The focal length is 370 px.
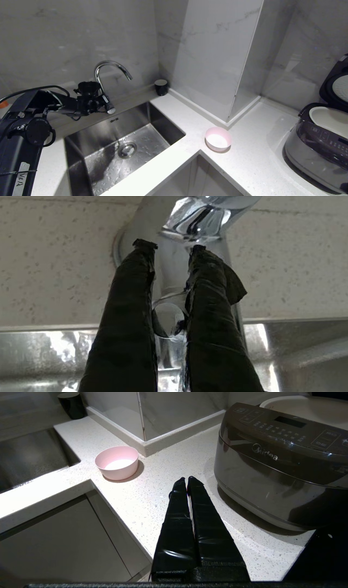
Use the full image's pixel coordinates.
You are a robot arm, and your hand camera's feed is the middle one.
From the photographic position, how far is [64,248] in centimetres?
23.6

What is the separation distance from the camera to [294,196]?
29.0cm

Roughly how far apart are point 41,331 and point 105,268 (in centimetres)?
5.8

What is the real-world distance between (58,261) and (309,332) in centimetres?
22.0

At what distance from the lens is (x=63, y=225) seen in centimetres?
23.8

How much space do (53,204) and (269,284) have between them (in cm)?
16.4

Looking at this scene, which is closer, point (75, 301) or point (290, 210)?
point (75, 301)

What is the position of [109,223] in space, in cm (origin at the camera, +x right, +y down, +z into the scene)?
(-4.5, -4.8, 24.8)

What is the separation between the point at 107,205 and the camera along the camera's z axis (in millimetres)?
250

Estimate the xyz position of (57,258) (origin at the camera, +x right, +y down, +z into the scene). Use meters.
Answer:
(-0.076, -0.023, 0.233)

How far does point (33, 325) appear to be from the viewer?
0.221 meters

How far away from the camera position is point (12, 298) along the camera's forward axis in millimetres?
219

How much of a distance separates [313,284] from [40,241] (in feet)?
0.657

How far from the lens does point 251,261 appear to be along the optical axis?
0.277 metres

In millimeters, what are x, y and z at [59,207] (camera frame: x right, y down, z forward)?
(-78, -58, 240)

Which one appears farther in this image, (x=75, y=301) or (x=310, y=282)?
(x=310, y=282)

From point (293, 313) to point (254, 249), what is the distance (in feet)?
0.177

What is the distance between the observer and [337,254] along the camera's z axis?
0.301 meters

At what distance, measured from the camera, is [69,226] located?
0.786ft

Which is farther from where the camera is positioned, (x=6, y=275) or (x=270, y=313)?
(x=270, y=313)

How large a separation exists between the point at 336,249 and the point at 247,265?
78 millimetres
